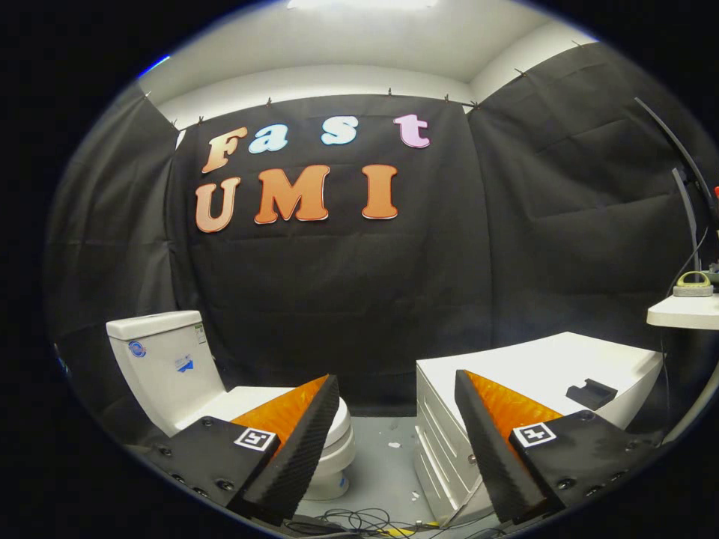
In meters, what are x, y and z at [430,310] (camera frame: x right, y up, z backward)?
(0.384, -0.258, -1.268)

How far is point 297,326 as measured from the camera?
4.350 ft

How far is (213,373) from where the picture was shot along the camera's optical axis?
28.81 inches

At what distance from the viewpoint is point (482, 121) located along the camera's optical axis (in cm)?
113.1

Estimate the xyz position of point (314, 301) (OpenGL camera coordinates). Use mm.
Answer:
(-249, -198, -1310)

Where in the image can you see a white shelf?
[694, 314]

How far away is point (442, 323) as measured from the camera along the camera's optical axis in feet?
4.15

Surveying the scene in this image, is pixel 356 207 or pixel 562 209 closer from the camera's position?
pixel 562 209

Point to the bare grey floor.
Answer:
(384,463)

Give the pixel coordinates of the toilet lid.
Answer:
[249,398]

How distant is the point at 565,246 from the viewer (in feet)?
2.49

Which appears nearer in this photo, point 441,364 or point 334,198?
point 441,364

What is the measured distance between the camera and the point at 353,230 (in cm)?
127.7

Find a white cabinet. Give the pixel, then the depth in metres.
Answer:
(548,367), 0.371 metres

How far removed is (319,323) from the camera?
4.315 feet

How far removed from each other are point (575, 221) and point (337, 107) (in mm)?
1589

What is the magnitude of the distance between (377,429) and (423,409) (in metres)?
1.03

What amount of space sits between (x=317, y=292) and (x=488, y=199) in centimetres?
115.4

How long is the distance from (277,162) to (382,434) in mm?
2011

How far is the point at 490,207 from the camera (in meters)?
1.20

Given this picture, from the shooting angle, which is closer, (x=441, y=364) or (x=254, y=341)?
(x=441, y=364)
